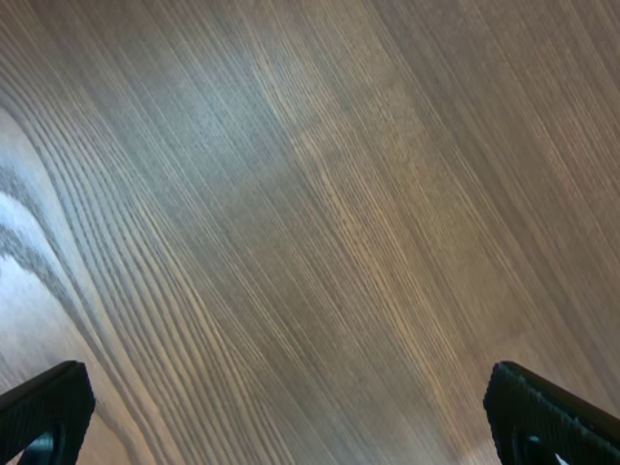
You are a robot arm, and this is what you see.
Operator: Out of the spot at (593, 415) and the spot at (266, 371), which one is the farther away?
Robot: the spot at (266, 371)
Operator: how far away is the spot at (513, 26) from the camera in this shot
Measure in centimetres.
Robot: 34.4 centimeters
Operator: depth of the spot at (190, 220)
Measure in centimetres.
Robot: 31.6 centimeters
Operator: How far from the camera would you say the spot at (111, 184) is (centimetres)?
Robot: 30.7 centimeters
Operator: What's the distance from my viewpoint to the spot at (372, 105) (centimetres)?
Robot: 33.1 centimeters
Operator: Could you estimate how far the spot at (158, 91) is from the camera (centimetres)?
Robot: 30.8 centimeters
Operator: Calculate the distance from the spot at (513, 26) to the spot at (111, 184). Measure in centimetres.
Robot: 34.1 centimeters
